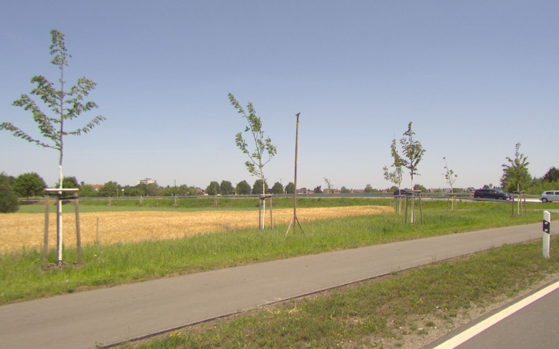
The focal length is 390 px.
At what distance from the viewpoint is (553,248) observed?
31.7 feet

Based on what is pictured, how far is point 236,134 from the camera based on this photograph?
61.1 ft

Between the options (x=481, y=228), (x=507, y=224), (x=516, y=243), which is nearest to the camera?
(x=516, y=243)

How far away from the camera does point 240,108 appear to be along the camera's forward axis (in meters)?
18.9

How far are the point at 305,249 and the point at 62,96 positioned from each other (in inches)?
287

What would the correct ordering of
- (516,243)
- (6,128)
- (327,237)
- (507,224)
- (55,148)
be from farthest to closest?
(507,224) > (327,237) > (516,243) > (55,148) > (6,128)

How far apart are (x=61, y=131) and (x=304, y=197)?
205ft

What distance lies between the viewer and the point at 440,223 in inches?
729

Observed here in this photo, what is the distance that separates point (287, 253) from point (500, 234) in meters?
9.32

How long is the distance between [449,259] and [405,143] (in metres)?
11.1

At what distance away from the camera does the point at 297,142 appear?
564 inches

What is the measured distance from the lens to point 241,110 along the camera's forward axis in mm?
18935

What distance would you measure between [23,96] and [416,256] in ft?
31.8

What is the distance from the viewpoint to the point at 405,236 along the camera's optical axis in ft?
46.2

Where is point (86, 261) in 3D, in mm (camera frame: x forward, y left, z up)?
(9309, 4682, -2038)

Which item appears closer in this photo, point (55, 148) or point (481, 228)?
point (55, 148)

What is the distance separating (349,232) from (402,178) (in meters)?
16.7

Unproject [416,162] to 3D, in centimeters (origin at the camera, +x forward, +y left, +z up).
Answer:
(1825, -644, 54)

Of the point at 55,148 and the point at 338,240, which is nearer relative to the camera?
the point at 55,148

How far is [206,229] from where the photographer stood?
18841 mm

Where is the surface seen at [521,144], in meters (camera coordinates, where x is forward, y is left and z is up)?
(26.79, -16.68, 1.96)

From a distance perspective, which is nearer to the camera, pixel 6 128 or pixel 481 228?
pixel 6 128

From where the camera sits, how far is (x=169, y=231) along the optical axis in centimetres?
1753
